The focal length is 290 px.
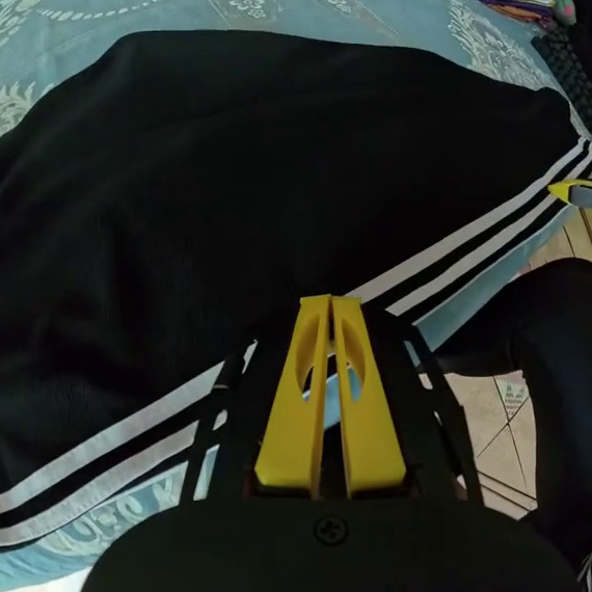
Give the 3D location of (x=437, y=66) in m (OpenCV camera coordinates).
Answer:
(0.174, -0.305, 0.285)

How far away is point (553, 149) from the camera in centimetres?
33.4

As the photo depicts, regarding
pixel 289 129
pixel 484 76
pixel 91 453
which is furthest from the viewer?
pixel 484 76

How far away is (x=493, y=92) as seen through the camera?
0.32m

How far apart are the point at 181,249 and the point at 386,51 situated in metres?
0.32

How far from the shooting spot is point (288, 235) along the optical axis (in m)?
0.23

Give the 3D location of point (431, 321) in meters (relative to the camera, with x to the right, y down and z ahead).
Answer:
(0.130, 0.024, 0.260)

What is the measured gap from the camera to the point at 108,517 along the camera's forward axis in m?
0.17

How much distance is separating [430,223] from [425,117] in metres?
0.13

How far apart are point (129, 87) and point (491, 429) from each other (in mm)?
1625

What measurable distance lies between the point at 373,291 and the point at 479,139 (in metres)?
0.26

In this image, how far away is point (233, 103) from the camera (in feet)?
0.76

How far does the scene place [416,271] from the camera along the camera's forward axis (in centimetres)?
24.0

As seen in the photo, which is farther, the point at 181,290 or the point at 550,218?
the point at 550,218

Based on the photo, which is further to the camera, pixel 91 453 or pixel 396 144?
pixel 396 144

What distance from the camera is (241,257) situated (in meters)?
0.22

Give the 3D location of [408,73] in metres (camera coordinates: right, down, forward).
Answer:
(0.123, -0.265, 0.270)

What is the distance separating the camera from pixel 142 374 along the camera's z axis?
190 millimetres

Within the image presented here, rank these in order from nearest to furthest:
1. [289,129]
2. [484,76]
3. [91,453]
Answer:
[91,453], [289,129], [484,76]

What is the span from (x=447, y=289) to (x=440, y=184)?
115 mm

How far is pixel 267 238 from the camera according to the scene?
0.22 meters

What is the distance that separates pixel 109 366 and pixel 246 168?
0.599 ft
